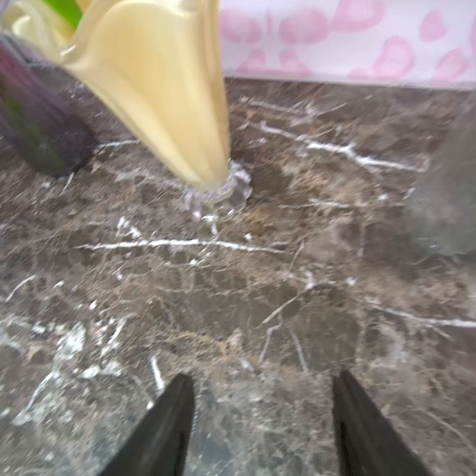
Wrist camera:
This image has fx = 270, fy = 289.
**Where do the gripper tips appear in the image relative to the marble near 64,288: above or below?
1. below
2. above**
1. below

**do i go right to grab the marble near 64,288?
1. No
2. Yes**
1. No

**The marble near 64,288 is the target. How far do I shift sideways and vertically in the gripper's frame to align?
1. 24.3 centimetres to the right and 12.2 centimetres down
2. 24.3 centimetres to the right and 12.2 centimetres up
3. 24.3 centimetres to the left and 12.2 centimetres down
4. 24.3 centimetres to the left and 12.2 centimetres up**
3. 24.3 centimetres to the left and 12.2 centimetres down

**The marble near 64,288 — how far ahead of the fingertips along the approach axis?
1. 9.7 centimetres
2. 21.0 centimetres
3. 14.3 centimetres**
2. 21.0 centimetres

